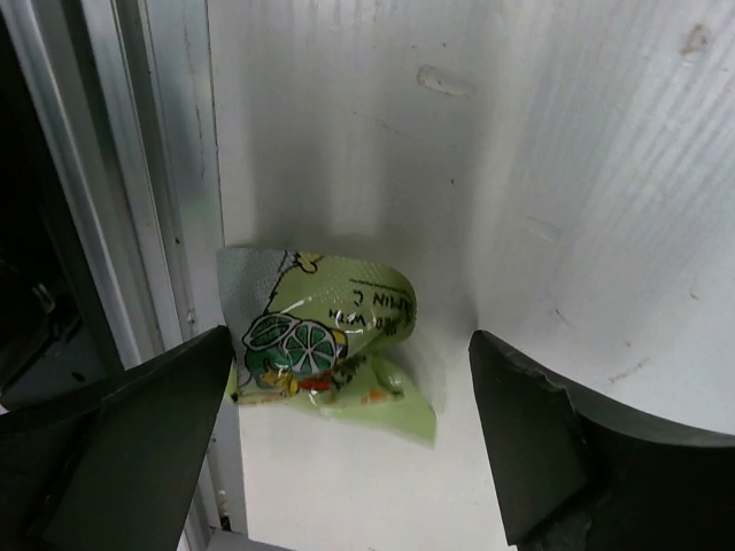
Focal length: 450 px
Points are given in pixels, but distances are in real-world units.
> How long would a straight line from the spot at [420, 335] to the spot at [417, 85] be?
8.4 centimetres
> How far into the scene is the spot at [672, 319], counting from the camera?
13.6 centimetres
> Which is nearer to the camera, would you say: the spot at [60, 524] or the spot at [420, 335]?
the spot at [60, 524]
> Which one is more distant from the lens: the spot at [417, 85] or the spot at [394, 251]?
the spot at [394, 251]
